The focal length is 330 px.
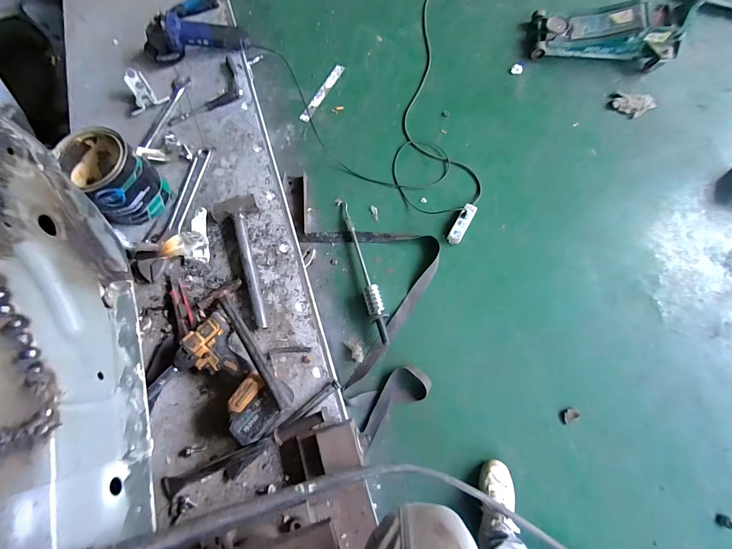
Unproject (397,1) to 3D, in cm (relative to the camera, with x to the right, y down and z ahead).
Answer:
(18.5, -158.2, 189.2)

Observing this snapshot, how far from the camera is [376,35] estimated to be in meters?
1.761

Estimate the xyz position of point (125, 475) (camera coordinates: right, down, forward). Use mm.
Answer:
(-217, 181, 295)

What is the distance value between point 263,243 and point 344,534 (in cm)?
60.8

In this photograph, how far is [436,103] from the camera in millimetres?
1582

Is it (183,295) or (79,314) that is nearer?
(79,314)

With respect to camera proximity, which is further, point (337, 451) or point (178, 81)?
point (178, 81)

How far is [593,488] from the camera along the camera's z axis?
3.480ft

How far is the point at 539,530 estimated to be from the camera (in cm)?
100.5

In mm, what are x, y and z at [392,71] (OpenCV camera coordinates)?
(133, -1028, 1652)

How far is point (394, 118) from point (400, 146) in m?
0.169

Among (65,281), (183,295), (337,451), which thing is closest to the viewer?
(65,281)

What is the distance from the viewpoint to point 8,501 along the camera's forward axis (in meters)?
0.229

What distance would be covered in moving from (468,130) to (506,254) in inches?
23.96

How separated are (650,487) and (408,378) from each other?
0.839 m

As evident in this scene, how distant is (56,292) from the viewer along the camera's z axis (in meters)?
0.275

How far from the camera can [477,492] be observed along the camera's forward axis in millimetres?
941

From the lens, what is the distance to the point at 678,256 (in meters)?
1.368

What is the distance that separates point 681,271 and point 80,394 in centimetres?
186.3

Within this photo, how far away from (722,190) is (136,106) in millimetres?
2391

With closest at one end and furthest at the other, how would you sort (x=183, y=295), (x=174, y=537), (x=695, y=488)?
(x=174, y=537) < (x=183, y=295) < (x=695, y=488)

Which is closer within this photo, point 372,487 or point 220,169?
point 220,169

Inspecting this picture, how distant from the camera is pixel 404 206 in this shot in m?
1.383
